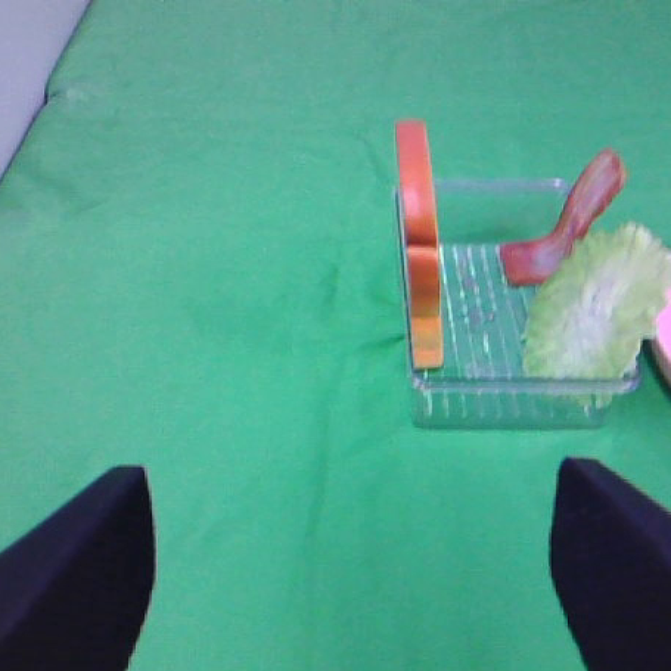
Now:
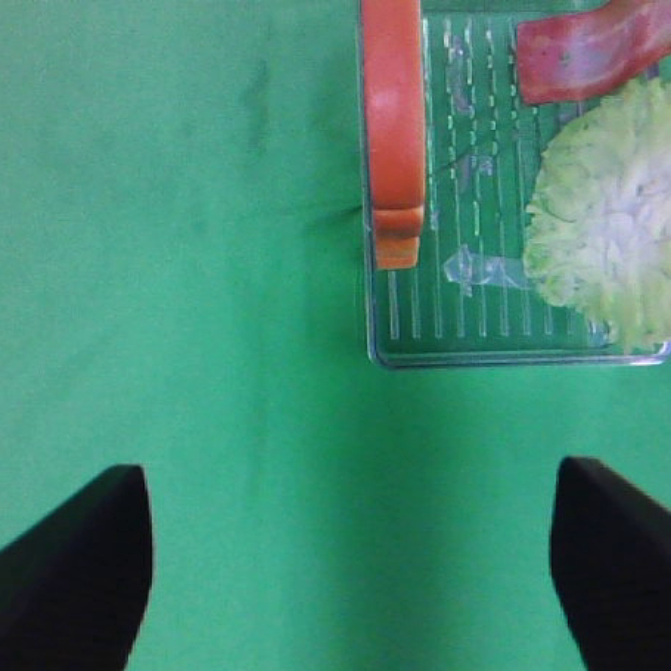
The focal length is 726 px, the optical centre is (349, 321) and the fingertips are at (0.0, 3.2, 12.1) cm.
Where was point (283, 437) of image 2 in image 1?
[342, 470]
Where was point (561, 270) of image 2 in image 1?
[553, 371]
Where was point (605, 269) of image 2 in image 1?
[584, 358]
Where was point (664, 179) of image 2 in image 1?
[606, 282]
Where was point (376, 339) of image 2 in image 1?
[415, 413]
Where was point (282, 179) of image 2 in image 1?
[345, 322]
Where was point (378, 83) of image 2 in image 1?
[405, 177]
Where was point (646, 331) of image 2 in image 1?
[617, 372]
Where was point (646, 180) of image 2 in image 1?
[596, 290]
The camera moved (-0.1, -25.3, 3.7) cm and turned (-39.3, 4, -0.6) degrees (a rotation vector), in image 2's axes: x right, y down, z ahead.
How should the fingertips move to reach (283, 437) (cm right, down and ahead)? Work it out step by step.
In image 1: (342, 470)
Lens distortion: small
Corrected for the turn = (342, 470) rotated by (39.3, -4, 0.6) degrees = (287, -61)
Shift in y = -61 − 437 = -498 px
Pixels from centre = -61 − 321 = -382 px
Depth = (focal length × move down − pixels from centre × move ahead) ÷ shift = (726 × (-25.3) − (-382) × 3.7) ÷ (-498) = (-18367.8 − (-1413.4)) ÷ (-498) = -16954.4 ÷ (-498) = 34.0 cm
Right of the camera = (x − centre x) × depth ÷ focal length = (283 − 349) × 34.0 ÷ 726 = -3.1 cm
Down from the camera = (y − centre y) × depth ÷ focal length = (437 − 321) × 34.0 ÷ 726 = 5.4 cm
Offset = (right, down, depth) − fingertips = (-3.1, 5.4, 34.0) − (0.0, 3.2, 12.1) = (-3.1, 2.2, 21.9) cm
Would closing now pinch that exact spot? no
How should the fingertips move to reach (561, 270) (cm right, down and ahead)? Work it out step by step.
In image 1: (553, 371)
Lens distortion: small
Corrected for the turn = (553, 371) rotated by (39.3, -4, 0.6) degrees = (538, -187)
Shift in y = -187 − 270 = -457 px
Pixels from centre = -187 − 321 = -508 px
Depth = (focal length × move down − pixels from centre × move ahead) ÷ shift = (726 × (-25.3) − (-508) × 3.7) ÷ (-457) = (-18367.8 − (-1879.6)) ÷ (-457) = -16488.2 ÷ (-457) = 36.1 cm
Right of the camera = (x − centre x) × depth ÷ focal length = (561 − 349) × 36.1 ÷ 726 = 10.5 cm
Down from the camera = (y − centre y) × depth ÷ focal length = (270 − 321) × 36.1 ÷ 726 = -2.5 cm
Offset = (right, down, depth) − fingertips = (10.5, -2.5, 36.1) − (0.0, 3.2, 12.1) = (10.5, -5.7, 24.0) cm
Would closing now pinch that exact spot? no
